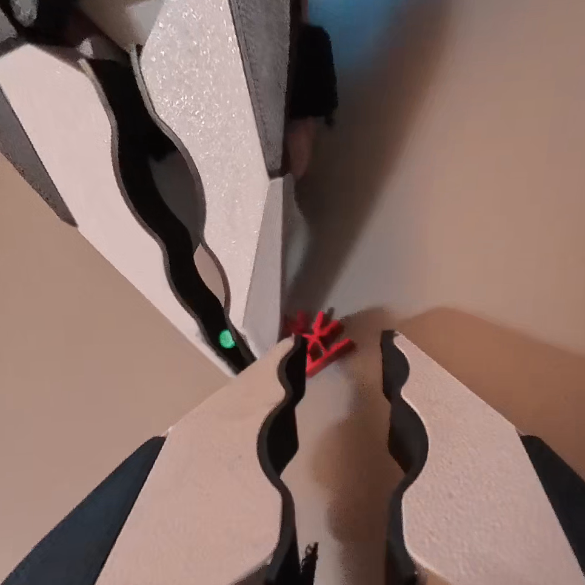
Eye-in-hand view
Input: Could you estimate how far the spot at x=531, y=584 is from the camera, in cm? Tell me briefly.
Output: It's about 5.7 cm away.
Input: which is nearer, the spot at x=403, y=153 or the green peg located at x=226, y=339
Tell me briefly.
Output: The closer one is the green peg located at x=226, y=339.
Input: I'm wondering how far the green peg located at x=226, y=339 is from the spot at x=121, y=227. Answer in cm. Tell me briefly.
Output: About 4.2 cm.
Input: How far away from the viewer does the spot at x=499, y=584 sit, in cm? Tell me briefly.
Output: Depth: 5.7 cm.
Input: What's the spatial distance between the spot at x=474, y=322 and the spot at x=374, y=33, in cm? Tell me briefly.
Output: Roughly 12.4 cm in a straight line.
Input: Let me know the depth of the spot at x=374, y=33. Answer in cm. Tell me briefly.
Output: 20.9 cm.
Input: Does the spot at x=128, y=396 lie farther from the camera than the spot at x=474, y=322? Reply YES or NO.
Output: YES
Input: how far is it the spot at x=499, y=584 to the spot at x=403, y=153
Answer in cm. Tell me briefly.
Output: 15.3 cm
